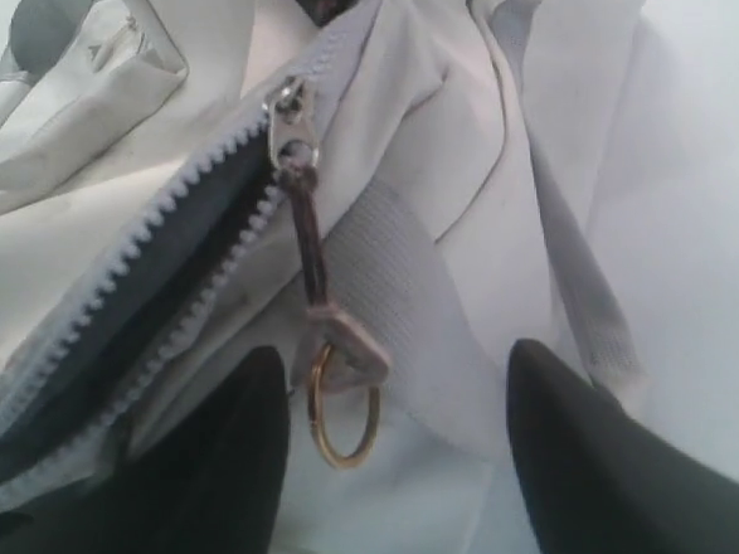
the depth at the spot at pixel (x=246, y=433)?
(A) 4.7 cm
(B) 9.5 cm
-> B
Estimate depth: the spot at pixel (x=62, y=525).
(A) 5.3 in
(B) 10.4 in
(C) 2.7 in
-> C
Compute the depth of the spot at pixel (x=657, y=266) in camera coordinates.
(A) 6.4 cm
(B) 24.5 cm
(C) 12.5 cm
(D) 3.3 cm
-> B
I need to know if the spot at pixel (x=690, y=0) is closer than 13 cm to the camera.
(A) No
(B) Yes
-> A
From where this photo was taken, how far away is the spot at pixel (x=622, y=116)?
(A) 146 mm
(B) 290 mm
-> B
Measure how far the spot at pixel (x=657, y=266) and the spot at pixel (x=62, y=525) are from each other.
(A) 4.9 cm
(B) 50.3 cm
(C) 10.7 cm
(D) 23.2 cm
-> D
